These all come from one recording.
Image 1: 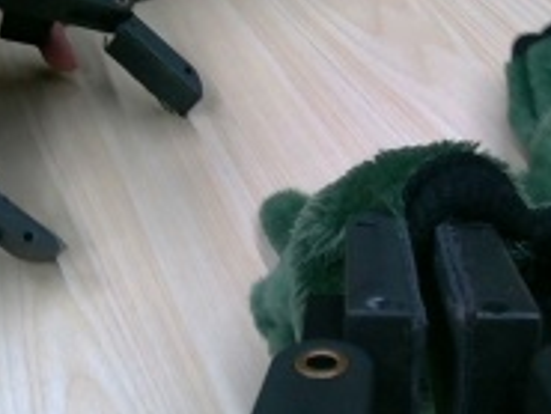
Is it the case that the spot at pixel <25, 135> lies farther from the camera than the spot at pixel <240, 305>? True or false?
true

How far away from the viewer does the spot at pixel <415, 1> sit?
30.7 cm

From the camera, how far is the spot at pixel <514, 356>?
7.1 cm

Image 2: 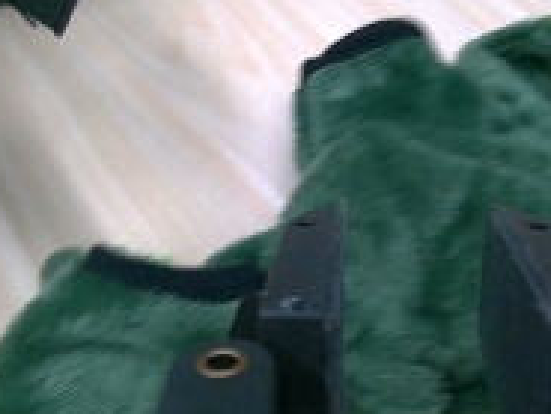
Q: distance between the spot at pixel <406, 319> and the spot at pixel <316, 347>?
10.2 cm

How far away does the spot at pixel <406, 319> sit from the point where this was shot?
16.8 cm

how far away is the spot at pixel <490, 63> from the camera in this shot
21.5 cm

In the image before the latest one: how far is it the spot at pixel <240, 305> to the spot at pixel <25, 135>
13.4 cm

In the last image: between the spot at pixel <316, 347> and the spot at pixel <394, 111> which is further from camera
the spot at pixel <394, 111>

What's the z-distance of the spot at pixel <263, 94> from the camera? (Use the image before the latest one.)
28.2 cm

